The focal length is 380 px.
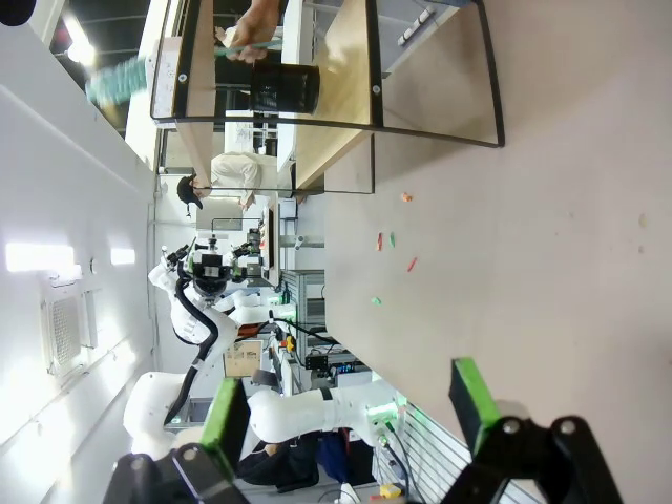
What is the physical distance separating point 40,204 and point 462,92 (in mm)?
2760

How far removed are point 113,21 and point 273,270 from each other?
5.016m

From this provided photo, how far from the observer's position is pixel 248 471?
240.1 cm

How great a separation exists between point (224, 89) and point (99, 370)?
4.106m

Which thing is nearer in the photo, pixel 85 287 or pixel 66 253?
pixel 66 253

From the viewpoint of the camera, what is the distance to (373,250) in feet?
2.510

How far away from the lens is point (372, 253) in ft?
2.511

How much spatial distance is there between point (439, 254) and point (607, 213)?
0.278 metres

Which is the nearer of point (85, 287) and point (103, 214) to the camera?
point (85, 287)

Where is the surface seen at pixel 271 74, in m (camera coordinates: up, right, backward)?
(0.267, -0.094, -0.496)

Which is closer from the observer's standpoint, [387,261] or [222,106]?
[387,261]

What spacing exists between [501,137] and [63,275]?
121.12 inches

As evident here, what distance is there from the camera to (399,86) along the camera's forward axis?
2.033 ft

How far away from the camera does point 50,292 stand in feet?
7.215

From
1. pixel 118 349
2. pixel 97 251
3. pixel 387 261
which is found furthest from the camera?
pixel 118 349

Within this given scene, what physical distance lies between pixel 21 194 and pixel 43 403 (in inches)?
55.17

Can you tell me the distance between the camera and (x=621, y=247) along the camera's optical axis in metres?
0.242

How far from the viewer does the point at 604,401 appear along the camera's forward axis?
0.811 ft

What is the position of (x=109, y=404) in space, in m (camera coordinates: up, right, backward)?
(-1.432, -2.233, -3.070)

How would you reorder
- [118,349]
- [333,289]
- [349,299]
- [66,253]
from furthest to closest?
1. [118,349]
2. [66,253]
3. [333,289]
4. [349,299]

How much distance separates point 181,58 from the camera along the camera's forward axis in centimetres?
27.9

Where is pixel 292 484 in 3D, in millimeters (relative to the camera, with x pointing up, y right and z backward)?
(-1768, -347, -2597)

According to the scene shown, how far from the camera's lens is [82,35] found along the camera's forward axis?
12.318ft
